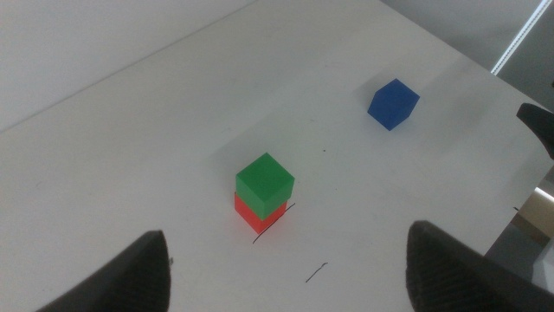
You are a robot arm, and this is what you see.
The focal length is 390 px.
**Question:** In three-dimensional space, how far apart are the matte green cube at (264, 180) and the small matte blue cube at (395, 99)? A rough figure will do. Tell me briefly.
**Answer:** About 28 cm.

**Question:** How wide must the gripper open to fit around the small matte blue cube at (395, 99)? A rough figure will do. Tell me briefly.
**Answer:** Something like 7 cm.

**Question:** Identify the one closer to the camera: the small matte blue cube at (395, 99) or the matte green cube at (264, 180). Tell me briefly.
**Answer:** Closer: the matte green cube

